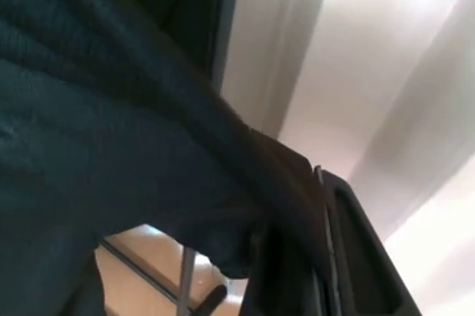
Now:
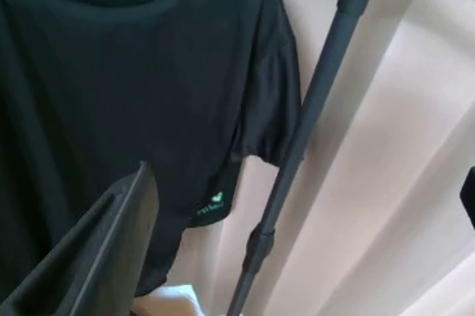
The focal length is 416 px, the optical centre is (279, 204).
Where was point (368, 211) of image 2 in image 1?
[343, 132]
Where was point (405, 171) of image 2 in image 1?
[383, 80]
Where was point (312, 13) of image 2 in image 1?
out of view
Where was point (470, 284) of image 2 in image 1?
[453, 214]
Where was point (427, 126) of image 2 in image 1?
[407, 18]
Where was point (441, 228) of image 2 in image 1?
[421, 147]
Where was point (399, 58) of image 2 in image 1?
out of view
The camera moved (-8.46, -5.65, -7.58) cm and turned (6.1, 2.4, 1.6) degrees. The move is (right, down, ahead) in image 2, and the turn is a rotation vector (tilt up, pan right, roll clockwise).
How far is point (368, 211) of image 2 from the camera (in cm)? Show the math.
Match in image 1: (343, 132)
Lens distortion: small
With the camera's turn undone = (343, 132) rotated by (-6.1, -2.4, -1.6) degrees = (323, 176)
Parallax in x = 323 - 368 = -45 px
Pixels from centre = 323 - 279 = 44 px
Depth = (focal length * move right - pixels from centre * move ahead) / parallax = (416 * (-8.46) - 44 * (-7.58)) / (-45) = (-3519.36 - (-333.52)) / (-45) = -3185.84 / (-45) = 70.8 cm
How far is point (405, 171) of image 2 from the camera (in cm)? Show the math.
Match in image 1: (383, 80)
Lens distortion: small
With the camera's turn undone = (383, 80) rotated by (-6.1, -2.4, -1.6) degrees = (359, 125)
Parallax in x = 359 - 405 = -46 px
Pixels from centre = 359 - 279 = 80 px
Depth = (focal length * move right - pixels from centre * move ahead) / parallax = (416 * (-8.46) - 80 * (-7.58)) / (-46) = (-3519.36 - (-606.4)) / (-46) = -2912.96 / (-46) = 63.3 cm
